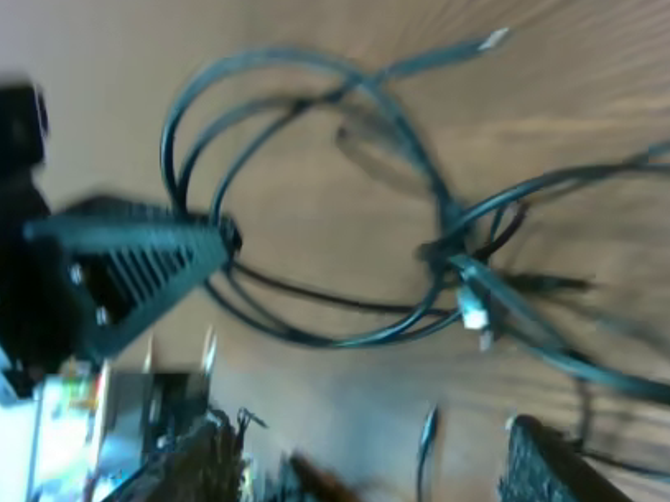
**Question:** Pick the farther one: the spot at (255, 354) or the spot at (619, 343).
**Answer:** Looks like the spot at (255, 354).

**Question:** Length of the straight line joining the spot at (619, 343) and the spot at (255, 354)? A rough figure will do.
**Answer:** About 59 cm apart.

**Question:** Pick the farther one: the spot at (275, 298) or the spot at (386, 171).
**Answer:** It's the spot at (275, 298).

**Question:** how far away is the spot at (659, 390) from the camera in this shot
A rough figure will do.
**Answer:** Approximately 26 cm.

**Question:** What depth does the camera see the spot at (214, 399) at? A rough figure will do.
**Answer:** Estimated at 97 cm.

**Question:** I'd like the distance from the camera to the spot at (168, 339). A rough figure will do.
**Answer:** I'd estimate 99 cm.

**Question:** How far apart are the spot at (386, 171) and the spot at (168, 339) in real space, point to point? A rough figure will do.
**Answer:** Somewhere around 62 cm.

